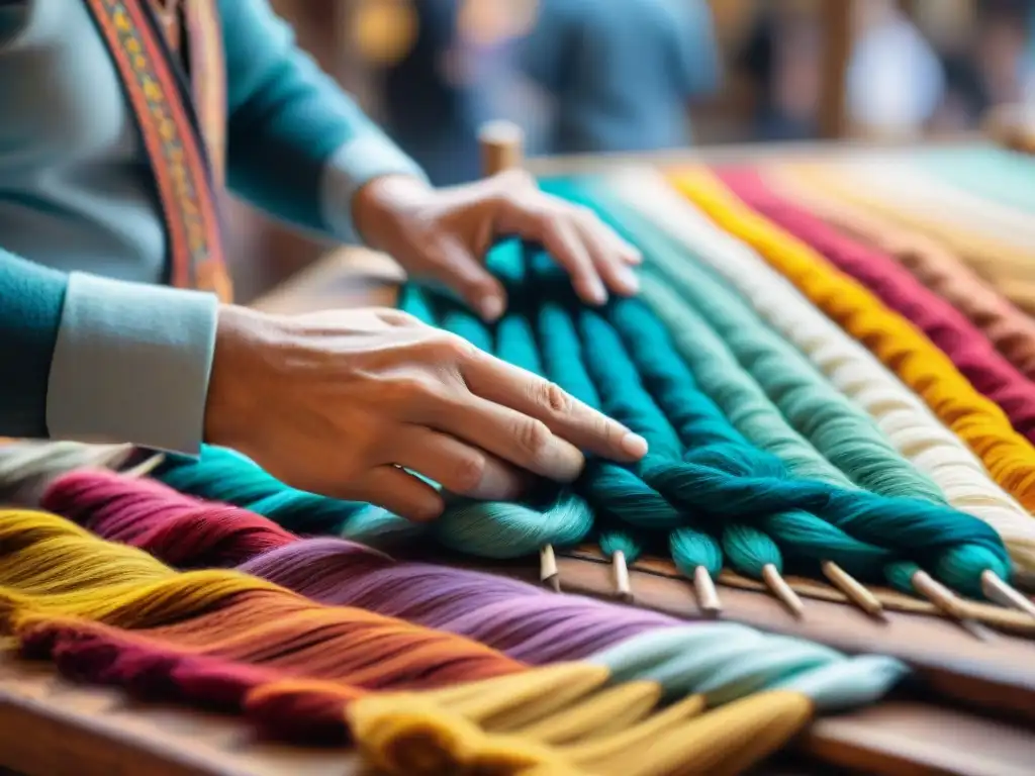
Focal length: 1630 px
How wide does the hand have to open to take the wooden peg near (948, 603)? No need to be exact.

1 cm

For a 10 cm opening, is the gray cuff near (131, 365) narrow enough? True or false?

true

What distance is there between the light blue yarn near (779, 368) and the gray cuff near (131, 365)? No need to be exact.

33 cm

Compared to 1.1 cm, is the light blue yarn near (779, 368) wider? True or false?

true

